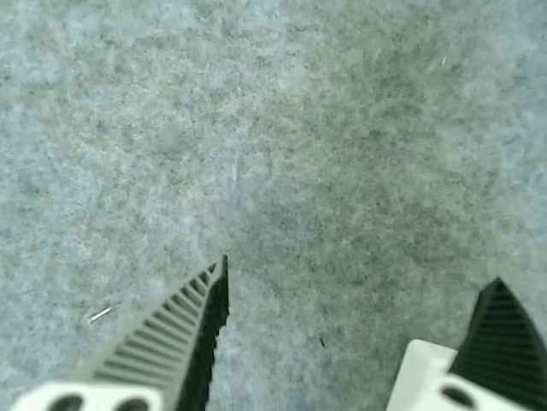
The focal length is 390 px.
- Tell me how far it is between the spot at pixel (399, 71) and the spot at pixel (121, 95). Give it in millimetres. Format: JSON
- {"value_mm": 96}
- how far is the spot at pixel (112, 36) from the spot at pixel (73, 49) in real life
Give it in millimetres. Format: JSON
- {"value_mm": 14}
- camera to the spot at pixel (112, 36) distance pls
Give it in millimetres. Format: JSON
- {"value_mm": 132}
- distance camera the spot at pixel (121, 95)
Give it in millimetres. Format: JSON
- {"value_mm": 133}
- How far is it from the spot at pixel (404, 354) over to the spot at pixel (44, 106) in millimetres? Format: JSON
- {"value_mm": 155}
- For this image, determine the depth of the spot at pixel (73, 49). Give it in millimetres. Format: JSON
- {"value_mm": 132}
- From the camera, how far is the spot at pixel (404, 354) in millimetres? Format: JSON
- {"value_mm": 145}
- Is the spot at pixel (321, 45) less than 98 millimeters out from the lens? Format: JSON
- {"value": false}
